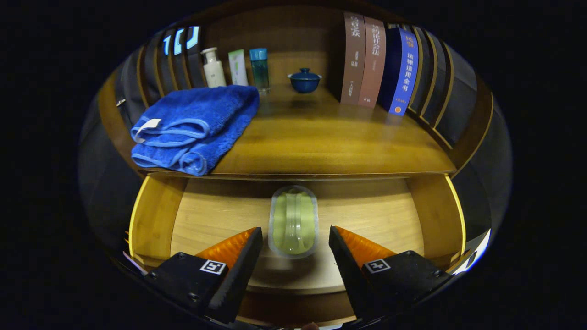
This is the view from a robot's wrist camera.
### Compare the depth of point (211, 100) and point (281, 101); which is closer to the camera?
point (211, 100)

### Estimate depth: point (274, 206).
roughly 23.6 cm

### How far is the green packet seen at (294, 222) away from point (249, 137)?
roughly 15.4 cm

